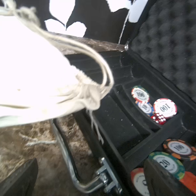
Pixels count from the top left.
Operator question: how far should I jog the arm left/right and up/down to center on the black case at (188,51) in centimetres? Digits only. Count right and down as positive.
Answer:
[+18.9, -7.4]
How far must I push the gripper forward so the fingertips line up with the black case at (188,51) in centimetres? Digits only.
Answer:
16.7
